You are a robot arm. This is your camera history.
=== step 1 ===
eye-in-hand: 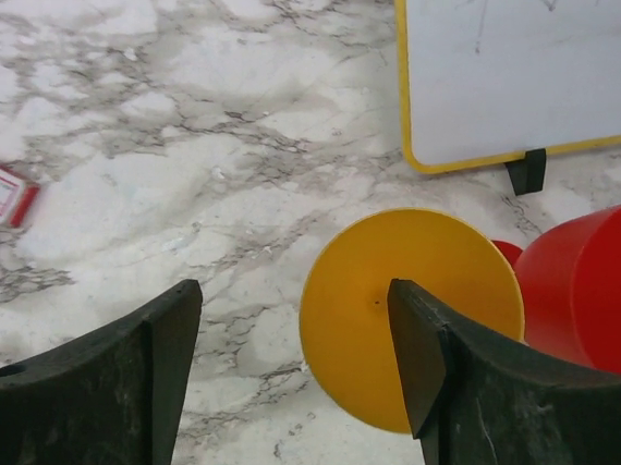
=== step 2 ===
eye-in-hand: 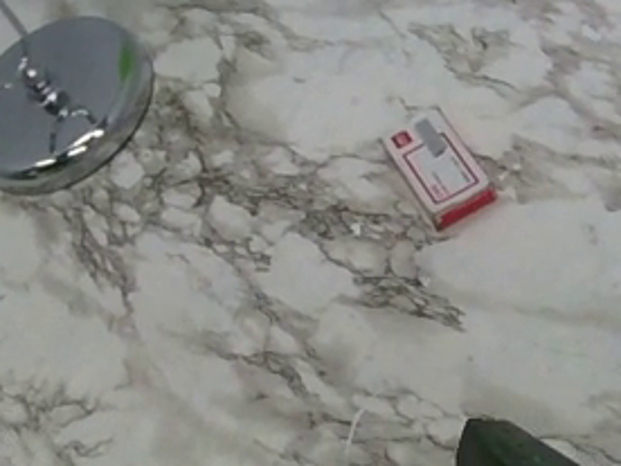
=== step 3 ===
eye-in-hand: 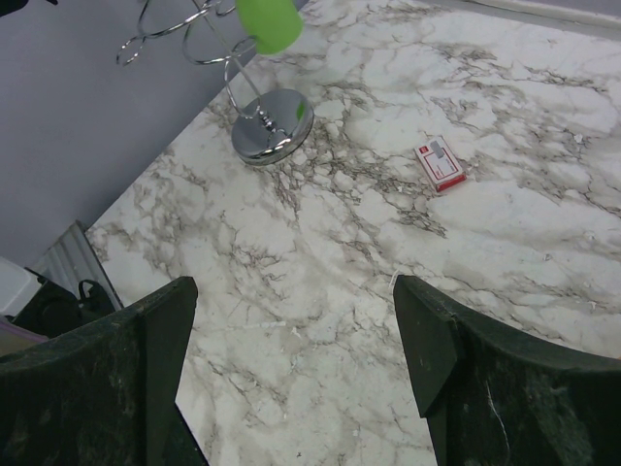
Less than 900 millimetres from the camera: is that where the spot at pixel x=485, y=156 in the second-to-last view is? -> Yes
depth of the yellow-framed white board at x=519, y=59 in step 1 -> 269 millimetres
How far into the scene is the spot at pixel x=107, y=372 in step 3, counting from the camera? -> 82 millimetres
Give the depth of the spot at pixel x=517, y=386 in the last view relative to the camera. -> 64 millimetres
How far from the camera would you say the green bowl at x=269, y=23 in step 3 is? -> 523 millimetres
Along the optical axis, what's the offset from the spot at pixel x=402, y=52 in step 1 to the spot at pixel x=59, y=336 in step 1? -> 61 millimetres
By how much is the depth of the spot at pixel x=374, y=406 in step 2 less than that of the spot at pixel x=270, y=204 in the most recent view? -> 114 millimetres
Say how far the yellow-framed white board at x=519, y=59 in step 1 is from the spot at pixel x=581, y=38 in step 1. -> 40 millimetres
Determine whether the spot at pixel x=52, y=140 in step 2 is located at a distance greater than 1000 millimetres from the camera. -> No
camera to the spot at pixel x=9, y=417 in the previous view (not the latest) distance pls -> 520 millimetres
